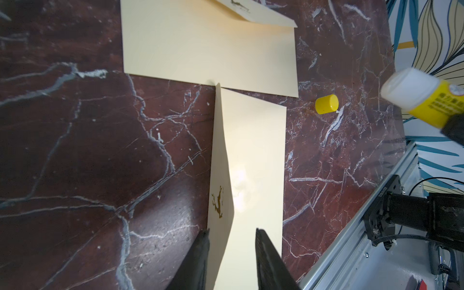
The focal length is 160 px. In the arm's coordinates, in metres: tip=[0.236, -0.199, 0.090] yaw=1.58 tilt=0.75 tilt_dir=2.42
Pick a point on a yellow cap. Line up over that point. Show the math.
Yellow cap: at (326, 104)
Going straight down, the gripper lands at: (190, 203)
Offset right in the picture: about 0.208 m
Offset up in the picture: about 0.118 m
Picture right, in the arm's axes = (cos(yaw), sin(yaw)) = (cos(1.58), sin(1.58)) = (-0.009, 1.000)
Picture up, in the arm's axes = (-sin(yaw), cos(yaw)) = (-1.000, -0.009)
Move = offset right * picture right + offset up * picture up = 0.208 * (-0.009, 1.000) + 0.118 * (-1.000, -0.009) = (-0.120, 0.207) m
New position = tip + move = (0.236, -0.199) + (-0.120, 0.207) = (0.116, 0.008) m
Length of the move = sqrt((-0.120)^2 + 0.207^2) = 0.239 m
Lined up before moving (within 0.02 m)? 0.239 >= 0.02, so no
